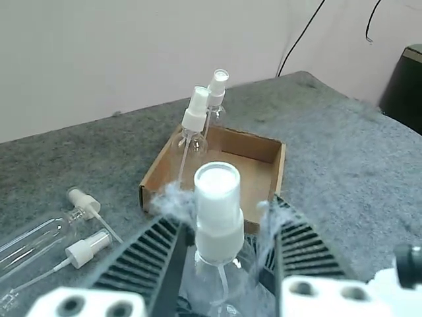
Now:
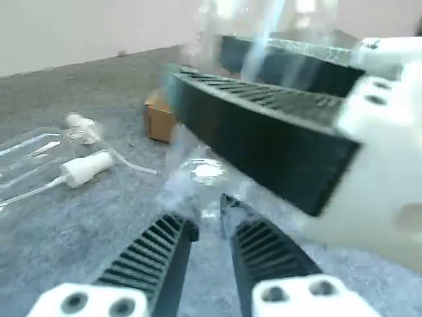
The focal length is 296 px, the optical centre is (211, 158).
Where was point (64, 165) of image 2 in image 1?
[68, 249]
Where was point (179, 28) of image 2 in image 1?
[168, 86]
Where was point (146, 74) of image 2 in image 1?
[138, 137]
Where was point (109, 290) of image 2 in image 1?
on the gripper
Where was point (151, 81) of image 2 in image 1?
[143, 145]
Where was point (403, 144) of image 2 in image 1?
out of view
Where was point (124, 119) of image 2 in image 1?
[119, 189]
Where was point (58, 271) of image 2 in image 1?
out of view
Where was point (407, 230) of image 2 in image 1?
out of view
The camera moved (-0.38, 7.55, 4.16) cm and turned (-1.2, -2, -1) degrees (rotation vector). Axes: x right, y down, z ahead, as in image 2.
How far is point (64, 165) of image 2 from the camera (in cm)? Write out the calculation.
In image 1: (68, 249)
Lens distortion: small
Without the rotation = (68, 249) rotated by (1.2, 2, 1) degrees = (80, 239)
Disparity in y = 239 − 165 = 74 px
Pixels from centre = 239 − 158 = 81 px
Depth = (focal length × move down − pixels from centre × move ahead) / disparity = (296 × 7.55 − 81 × 4.16) / 74 = (2234.8 − 336.96) / 74 = 1897.84 / 74 = 25.6 cm
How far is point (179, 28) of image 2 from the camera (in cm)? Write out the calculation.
In image 1: (168, 86)
Lens distortion: small
Without the rotation = (168, 86) rotated by (1.2, 2, 1) degrees = (180, 79)
Disparity in y = 79 − 28 = 51 px
Pixels from centre = 79 − 158 = -79 px
Depth = (focal length × move down − pixels from centre × move ahead) / disparity = (296 × 7.55 − (-79) × 4.16) / 51 = (2234.8 − (-328.64)) / 51 = 2563.44 / 51 = 50.3 cm
